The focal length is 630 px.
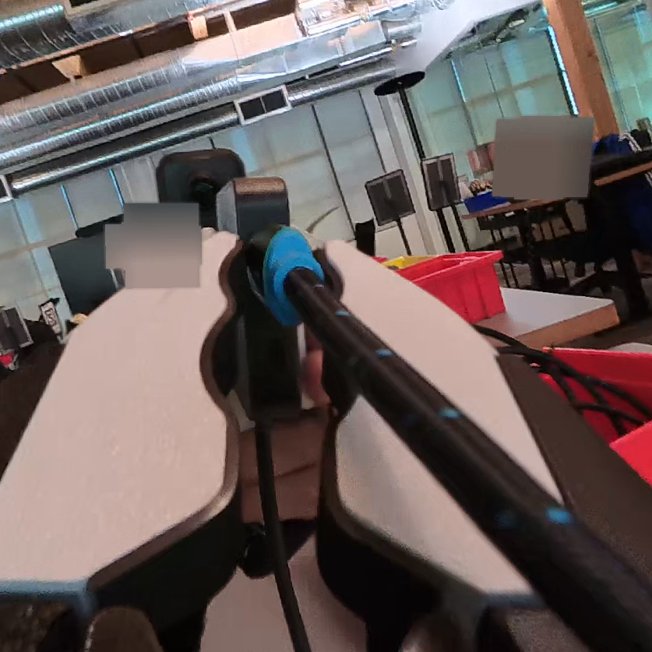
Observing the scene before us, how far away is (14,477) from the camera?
2.86 inches

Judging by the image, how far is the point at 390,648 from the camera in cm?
42.3

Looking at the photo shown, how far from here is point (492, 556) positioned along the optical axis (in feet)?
0.228

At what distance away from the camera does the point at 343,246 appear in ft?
0.400

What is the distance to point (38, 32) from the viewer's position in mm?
3454

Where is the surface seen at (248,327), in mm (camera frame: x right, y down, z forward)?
(-18, 0, 143)

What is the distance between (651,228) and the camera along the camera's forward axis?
3.711 meters

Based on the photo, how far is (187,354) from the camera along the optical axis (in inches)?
3.64

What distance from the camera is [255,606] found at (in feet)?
1.815

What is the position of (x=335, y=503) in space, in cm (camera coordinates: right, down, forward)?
(0.1, 2.0, 7.4)

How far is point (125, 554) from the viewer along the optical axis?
66mm
